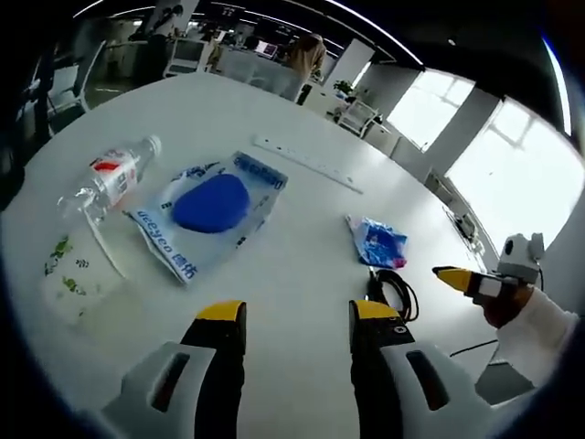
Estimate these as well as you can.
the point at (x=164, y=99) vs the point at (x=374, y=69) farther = the point at (x=374, y=69)
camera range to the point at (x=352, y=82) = 14.3 feet
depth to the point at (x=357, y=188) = 1.5 feet
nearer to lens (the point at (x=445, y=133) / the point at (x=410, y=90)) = the point at (x=445, y=133)
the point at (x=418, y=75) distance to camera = 9.2 feet
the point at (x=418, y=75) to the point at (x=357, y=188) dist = 15.2 feet
